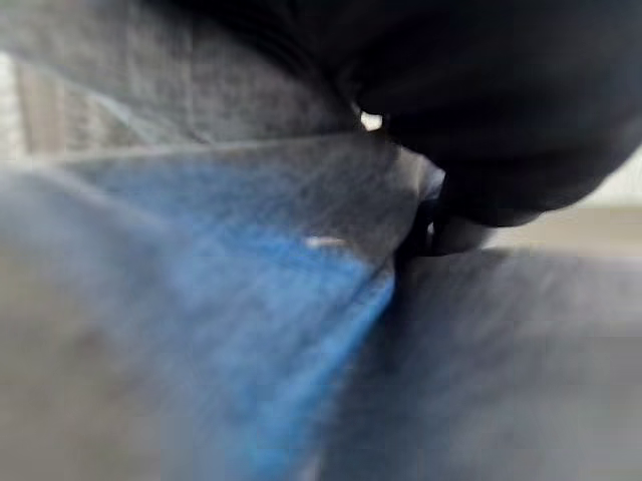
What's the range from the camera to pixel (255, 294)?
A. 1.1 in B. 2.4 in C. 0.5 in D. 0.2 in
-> B.
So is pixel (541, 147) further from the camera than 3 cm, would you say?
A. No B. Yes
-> B.
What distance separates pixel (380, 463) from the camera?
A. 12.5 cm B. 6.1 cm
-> B.
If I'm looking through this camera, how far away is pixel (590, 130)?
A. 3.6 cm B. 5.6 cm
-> B.
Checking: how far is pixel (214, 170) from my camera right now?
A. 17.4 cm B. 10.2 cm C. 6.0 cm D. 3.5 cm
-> C.
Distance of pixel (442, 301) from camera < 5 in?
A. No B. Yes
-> B.
